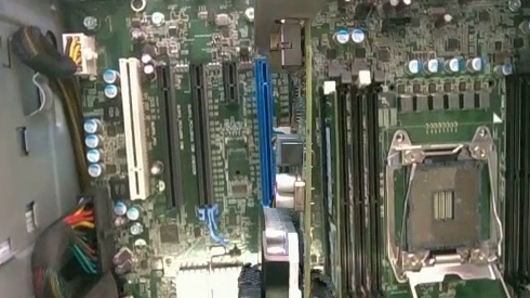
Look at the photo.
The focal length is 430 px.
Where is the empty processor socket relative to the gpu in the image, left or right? right
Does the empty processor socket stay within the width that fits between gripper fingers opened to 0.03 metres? No
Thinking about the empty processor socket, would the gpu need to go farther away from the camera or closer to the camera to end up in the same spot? farther
